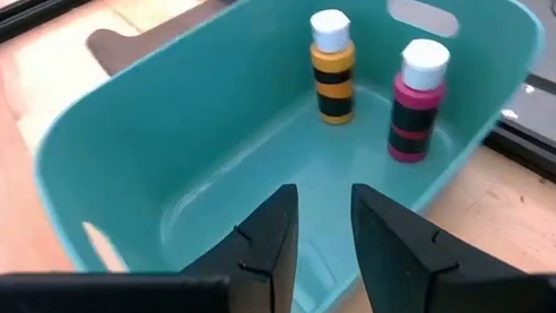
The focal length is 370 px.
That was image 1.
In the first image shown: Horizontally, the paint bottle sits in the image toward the right.
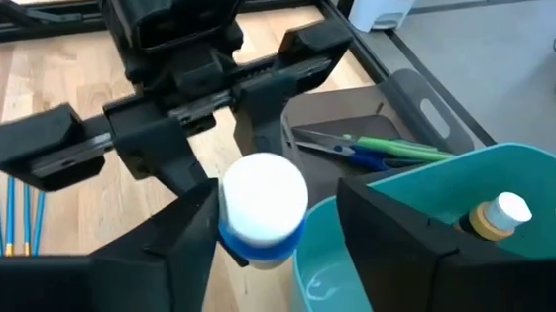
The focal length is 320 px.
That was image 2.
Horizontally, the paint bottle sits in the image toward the right.
